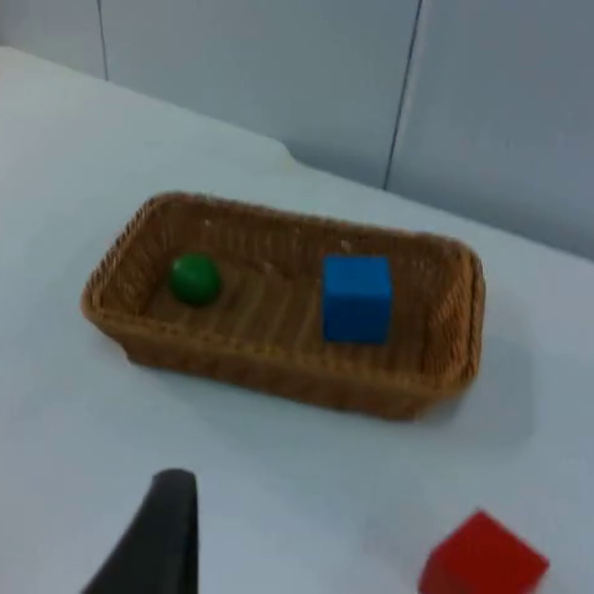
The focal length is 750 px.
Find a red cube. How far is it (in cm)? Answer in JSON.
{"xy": [482, 561], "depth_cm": 43.0}
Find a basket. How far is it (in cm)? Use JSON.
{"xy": [265, 364], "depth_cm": 53.4}
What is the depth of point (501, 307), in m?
0.660
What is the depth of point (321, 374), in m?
0.521
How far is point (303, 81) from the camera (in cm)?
81.2
